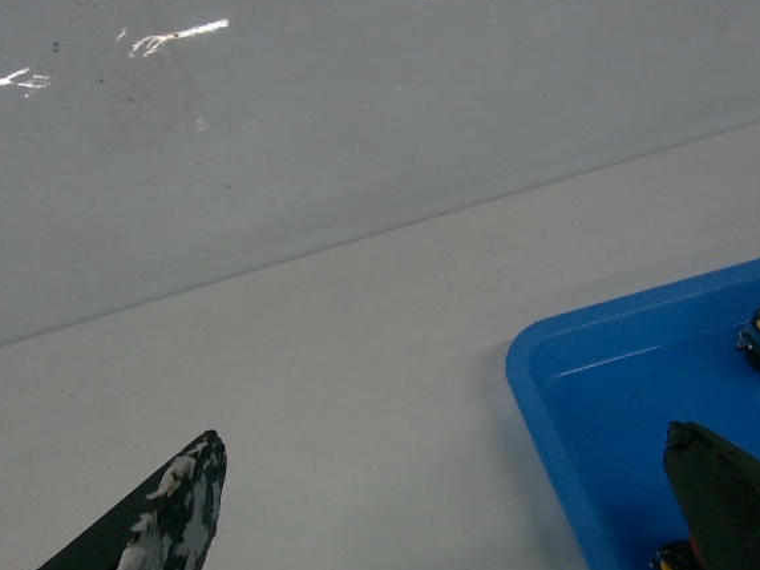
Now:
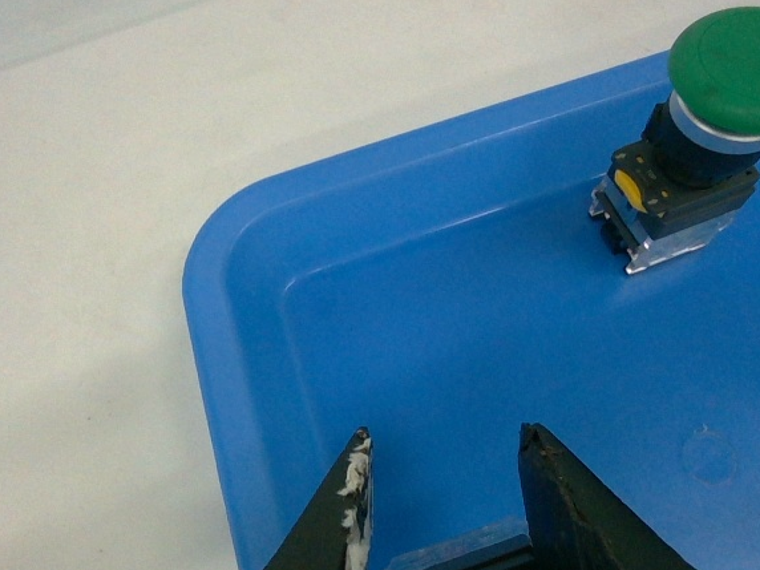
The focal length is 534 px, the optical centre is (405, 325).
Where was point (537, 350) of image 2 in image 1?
[713, 425]
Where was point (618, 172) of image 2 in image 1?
[759, 321]
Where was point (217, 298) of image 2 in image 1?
[528, 381]
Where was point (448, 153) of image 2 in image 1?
[650, 308]
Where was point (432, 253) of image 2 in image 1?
[636, 366]
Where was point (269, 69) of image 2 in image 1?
[511, 256]
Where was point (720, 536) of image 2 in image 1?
out of view
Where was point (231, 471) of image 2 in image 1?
[555, 470]
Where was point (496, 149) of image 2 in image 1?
[677, 307]
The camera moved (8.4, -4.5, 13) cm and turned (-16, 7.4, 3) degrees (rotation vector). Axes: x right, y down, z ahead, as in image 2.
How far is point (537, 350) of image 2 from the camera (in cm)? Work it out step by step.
Match in image 1: (713, 425)
Lens distortion: small
Without the rotation = (713, 425) rotated by (16, -7.4, -3) degrees = (625, 260)
Disparity in y = 260 - 350 = -90 px
Pixels from centre = 260 - 325 = -65 px
Depth = (focal length · move down - pixels from centre · move ahead) / disparity = (534 · (-4.5) - (-65) · 13) / (-90) = (-2403 - (-845)) / (-90) = -1558 / (-90) = 17.3 cm
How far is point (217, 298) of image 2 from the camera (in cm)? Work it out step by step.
Match in image 1: (528, 381)
Lens distortion: small
Without the rotation = (528, 381) rotated by (16, -7.4, -3) degrees = (456, 226)
Disparity in x = 456 - 217 = 239 px
Pixels from centre = 456 - 405 = 51 px
Depth = (focal length · move right - pixels from centre · move ahead) / disparity = (534 · 8.4 - 51 · 13) / 239 = (4485.6 - 663) / 239 = 3822.6 / 239 = 16.0 cm
